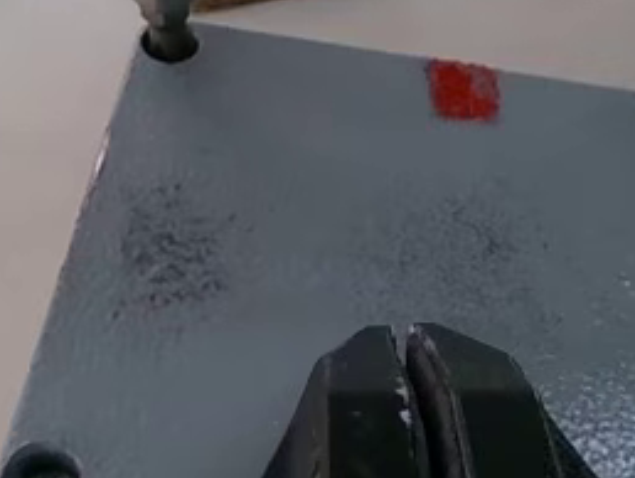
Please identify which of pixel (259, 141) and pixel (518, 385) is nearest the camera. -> Looks like pixel (518, 385).
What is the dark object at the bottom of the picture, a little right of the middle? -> Black gripper fingers
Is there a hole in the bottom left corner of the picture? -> Yes, there is a dark round hole in the bottom left corner.
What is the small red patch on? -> The red patch is on the flat grey panel, near its far edge.
